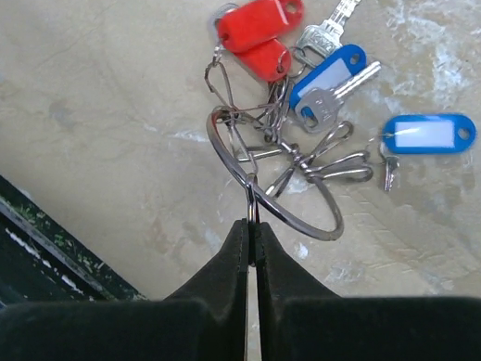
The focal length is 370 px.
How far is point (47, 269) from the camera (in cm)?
27.8
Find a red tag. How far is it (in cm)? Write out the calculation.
Location: (272, 16)
Opposite edges: (221, 39), (301, 1)
Span in the image = √((301 − 221)² + (39 − 1)²) = 89 px
Actual span ≈ 4.9 cm
Distance from the camera = focal length × actual span / span in the image = 370 × 4.9 / 89 = 20.4 cm
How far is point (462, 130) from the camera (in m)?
0.200
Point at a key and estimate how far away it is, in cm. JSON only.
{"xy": [317, 109], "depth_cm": 21.3}
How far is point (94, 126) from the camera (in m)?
0.242
